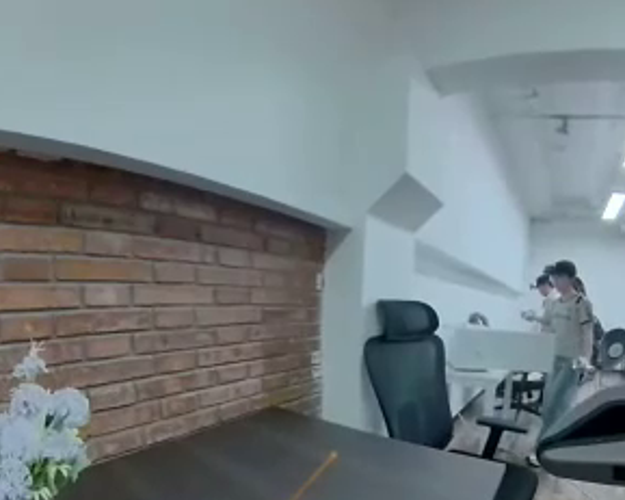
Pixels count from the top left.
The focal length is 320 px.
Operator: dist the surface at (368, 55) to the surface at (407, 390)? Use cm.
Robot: That's roughly 142.5 centimetres.
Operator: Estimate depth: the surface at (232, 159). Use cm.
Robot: 92.2 centimetres.
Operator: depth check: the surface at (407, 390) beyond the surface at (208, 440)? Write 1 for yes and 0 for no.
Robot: 1
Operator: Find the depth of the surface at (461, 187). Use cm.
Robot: Estimated at 239.6 centimetres.
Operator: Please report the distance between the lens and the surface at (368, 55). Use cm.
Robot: It's about 140.3 centimetres away.
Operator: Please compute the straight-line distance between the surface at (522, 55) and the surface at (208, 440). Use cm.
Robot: Just about 168.4 centimetres.
